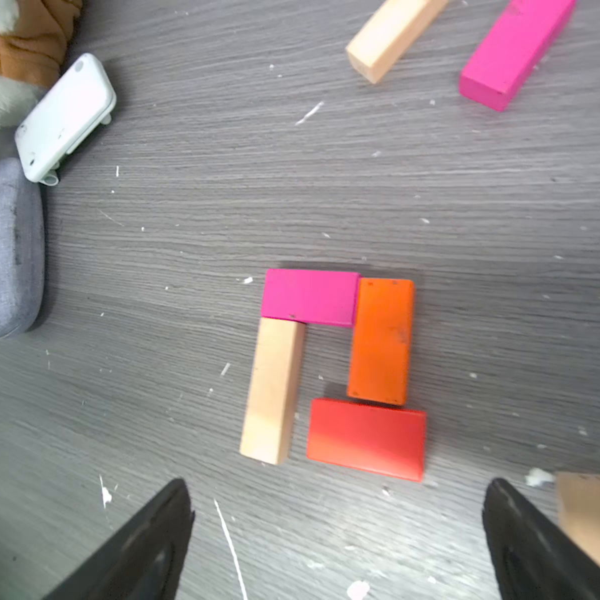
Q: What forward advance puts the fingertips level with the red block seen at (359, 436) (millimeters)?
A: Approx. 61 millimeters.
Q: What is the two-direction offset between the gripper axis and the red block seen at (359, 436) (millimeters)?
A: The sideways and vertical offset from the gripper's axis to the red block seen at (359, 436) is 7 millimeters to the right and 44 millimeters down.
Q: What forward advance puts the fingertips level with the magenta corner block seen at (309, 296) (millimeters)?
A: Approx. 111 millimeters.
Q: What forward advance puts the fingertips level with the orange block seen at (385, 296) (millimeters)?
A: Approx. 96 millimeters.
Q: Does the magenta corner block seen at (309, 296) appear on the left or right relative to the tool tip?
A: It's left for the magenta corner block seen at (309, 296).
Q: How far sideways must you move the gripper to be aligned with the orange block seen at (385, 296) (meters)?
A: About 0.020 meters to the right.
